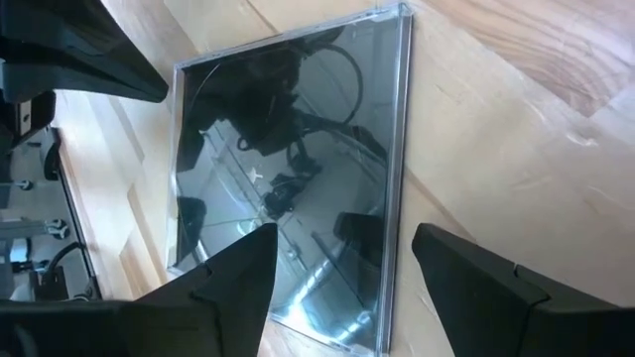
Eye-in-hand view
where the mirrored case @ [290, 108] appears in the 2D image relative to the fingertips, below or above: Above.
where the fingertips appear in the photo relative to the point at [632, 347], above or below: Above.
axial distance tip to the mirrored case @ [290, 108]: 5.3 cm.
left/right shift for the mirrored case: Left by 2.4 cm.
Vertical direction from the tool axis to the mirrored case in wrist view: Up.
